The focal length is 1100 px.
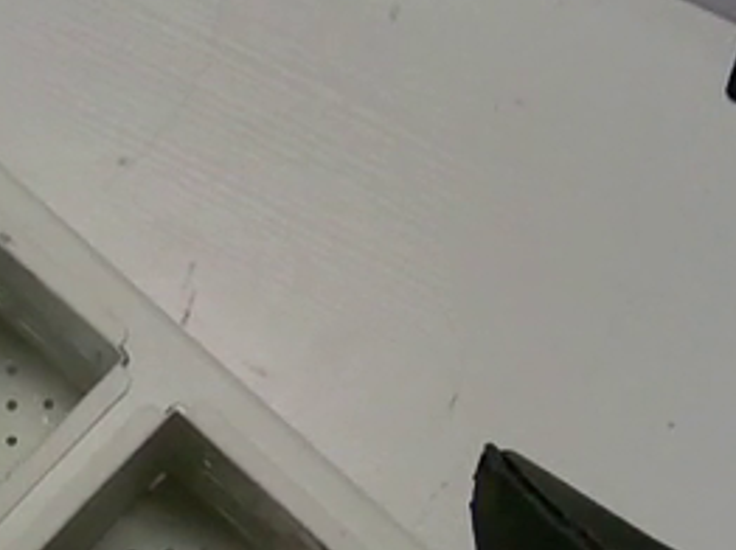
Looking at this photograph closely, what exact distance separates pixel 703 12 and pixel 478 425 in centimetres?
21.5

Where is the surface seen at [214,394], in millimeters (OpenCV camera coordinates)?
(-38, 29, 268)

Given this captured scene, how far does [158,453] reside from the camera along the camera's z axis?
11.80 inches

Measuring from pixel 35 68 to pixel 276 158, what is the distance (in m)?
0.102

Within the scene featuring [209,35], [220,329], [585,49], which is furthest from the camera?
[585,49]

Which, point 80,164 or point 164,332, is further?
point 80,164

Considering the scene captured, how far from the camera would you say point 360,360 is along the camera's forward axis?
418 millimetres

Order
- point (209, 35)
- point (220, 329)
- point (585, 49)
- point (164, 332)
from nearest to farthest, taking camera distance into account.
point (164, 332) < point (220, 329) < point (209, 35) < point (585, 49)

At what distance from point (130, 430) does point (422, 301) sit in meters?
0.190

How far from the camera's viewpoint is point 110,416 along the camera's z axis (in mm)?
261

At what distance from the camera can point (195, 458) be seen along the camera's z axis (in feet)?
0.971

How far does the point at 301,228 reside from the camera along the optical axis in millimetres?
431

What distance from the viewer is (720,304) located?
0.459 meters

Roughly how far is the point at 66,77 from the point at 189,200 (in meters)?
0.071

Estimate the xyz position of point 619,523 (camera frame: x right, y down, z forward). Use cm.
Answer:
(2.6, 2.6, 11.8)

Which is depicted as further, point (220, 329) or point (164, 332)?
point (220, 329)

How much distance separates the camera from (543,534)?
4.80 inches

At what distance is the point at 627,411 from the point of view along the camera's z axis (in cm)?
43.5

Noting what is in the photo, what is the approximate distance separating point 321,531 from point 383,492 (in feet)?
0.470

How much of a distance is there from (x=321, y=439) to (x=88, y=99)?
6.37 inches

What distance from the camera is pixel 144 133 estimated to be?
0.430m

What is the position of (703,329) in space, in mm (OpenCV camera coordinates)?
(131, 22, 454)
